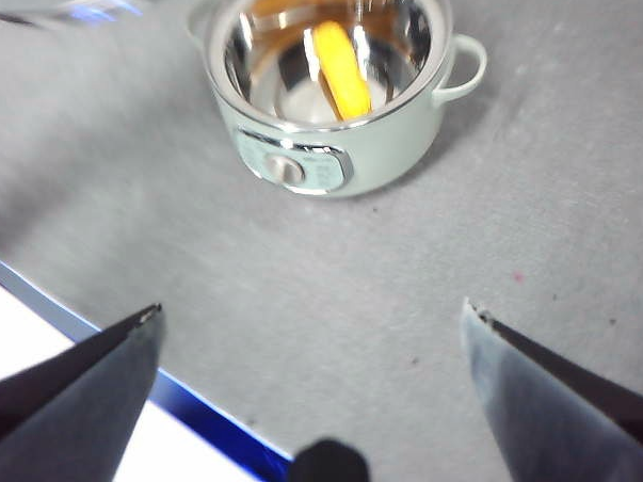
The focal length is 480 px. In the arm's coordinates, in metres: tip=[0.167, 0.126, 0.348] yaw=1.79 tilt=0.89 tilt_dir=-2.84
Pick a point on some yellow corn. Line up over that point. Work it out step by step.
Yellow corn: pixel (333, 47)
Spot straight below the gripper: (356, 439)
Gap right in the picture ≈ -0.011 m
Gap up in the picture ≈ 0.365 m
Picture right, in the arm's axes = (cos(yaw), sin(yaw)) = (cos(1.79), sin(1.79)) = (-0.217, 0.976)
Picture up, in the arm's axes = (-sin(yaw), cos(yaw)) = (-0.976, -0.217)
Move = gap right × picture right + gap up × picture up = -0.011 × (-0.217, 0.976) + 0.365 × (-0.976, -0.217) = (-0.354, -0.090) m
Target = tip + move = (0.167, 0.126) + (-0.354, -0.090) = (-0.187, 0.036) m
Length of the move = √((-0.354)² + (-0.090)²) = 0.365 m
Lined up before the move (within 0.02 m)? 0.365 ≥ 0.02, so no
